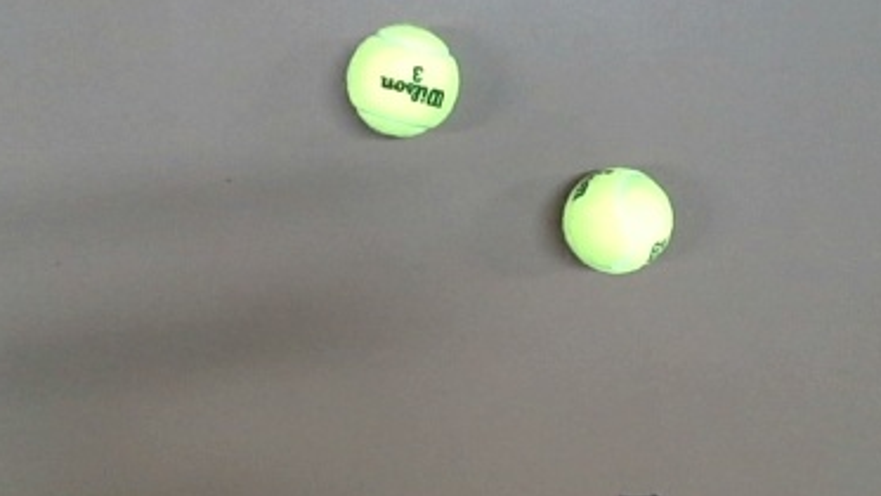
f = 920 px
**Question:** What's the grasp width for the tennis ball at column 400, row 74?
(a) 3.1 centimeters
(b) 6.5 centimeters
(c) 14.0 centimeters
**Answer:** b

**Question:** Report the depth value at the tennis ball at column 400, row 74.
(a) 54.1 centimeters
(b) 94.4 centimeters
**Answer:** a

